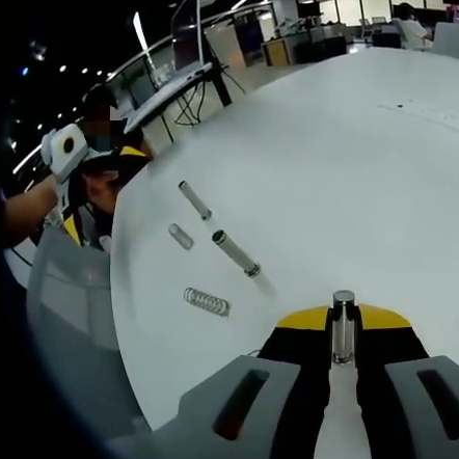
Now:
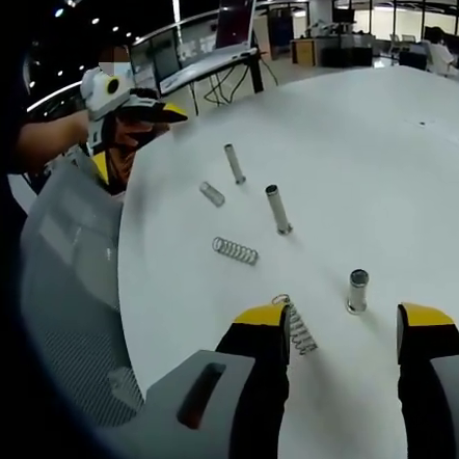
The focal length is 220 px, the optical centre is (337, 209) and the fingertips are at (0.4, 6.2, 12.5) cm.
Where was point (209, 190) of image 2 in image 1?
[178, 233]
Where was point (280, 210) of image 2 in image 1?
[240, 253]
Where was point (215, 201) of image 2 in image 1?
[184, 245]
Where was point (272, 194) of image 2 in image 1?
[221, 241]
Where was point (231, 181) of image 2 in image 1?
[197, 218]
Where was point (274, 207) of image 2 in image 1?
[230, 252]
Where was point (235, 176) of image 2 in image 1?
[199, 212]
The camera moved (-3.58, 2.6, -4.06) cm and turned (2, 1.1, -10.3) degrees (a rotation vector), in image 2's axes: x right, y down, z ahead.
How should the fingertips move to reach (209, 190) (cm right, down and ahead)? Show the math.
Match in image 1: (178, 233)
Lens distortion: too large to triangulate
Estimated depth ≈ 26.3 cm
Right of the camera ≈ -17.4 cm
Down from the camera ≈ -2.6 cm
Offset = (right, down, depth) − fingertips = (-17.4, -2.6, 26.3) − (0.4, 6.2, 12.5) = (-17.8, -8.8, 13.8) cm
Would closing now pinch that exact spot? no
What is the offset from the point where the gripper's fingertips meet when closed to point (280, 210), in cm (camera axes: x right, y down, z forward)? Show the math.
Match in image 1: (240, 253)
Lens distortion: too large to triangulate
Estimated depth ≈ 20.1 cm
Right of the camera = (x − centre x) × depth ÷ focal length = (280 − 337) × 20.1 ÷ 220 = -5.2 cm
Down from the camera = (y − centre y) × depth ÷ focal length = (210 − 209) × 20.1 ÷ 220 = 0.1 cm
Offset = (right, down, depth) − fingertips = (-5.2, 0.1, 20.1) − (0.4, 6.2, 12.5) = (-5.6, -6.1, 7.6) cm
Would closing now pinch that exact spot? no
